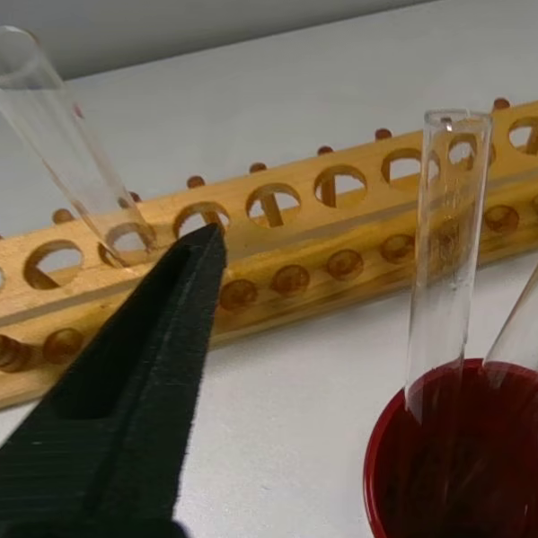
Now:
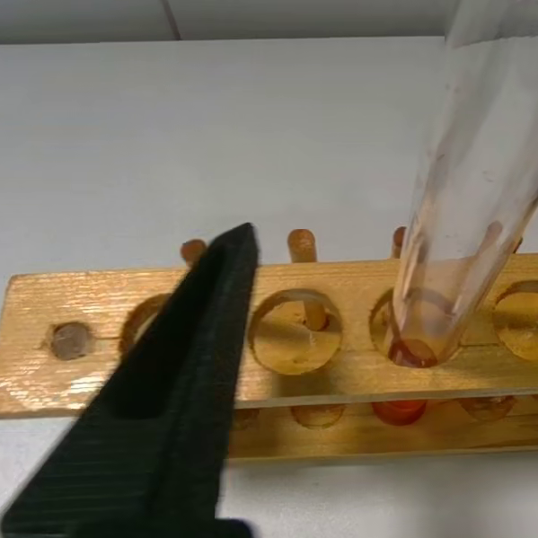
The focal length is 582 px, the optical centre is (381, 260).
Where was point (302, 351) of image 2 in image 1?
[65, 278]
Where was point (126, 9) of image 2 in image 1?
out of view
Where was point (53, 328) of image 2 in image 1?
out of view
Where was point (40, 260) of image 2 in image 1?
out of view
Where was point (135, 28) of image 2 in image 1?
out of view
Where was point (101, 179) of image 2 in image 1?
out of view
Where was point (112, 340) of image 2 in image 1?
out of view
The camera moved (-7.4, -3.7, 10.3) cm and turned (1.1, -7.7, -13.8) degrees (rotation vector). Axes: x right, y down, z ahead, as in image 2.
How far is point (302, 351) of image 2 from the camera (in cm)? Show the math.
Match in image 1: (65, 278)
Lens distortion: small
Corrected for the turn = (65, 278) rotated by (-1.1, 7.7, 13.8) degrees = (163, 225)
Shift in x = 163 - 302 = -139 px
Pixels from centre = 163 - 381 = -218 px
Depth = (focal length × move right - pixels from centre × move ahead) / shift = (582 × (-7.4) - (-218) × 10.3) / (-139) = (-4306.8 - (-2245.4)) / (-139) = -2061.4 / (-139) = 14.8 cm
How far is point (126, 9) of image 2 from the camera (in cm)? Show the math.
Match in image 1: out of view, so can't triangulate
Depth ≈ 30.6 cm
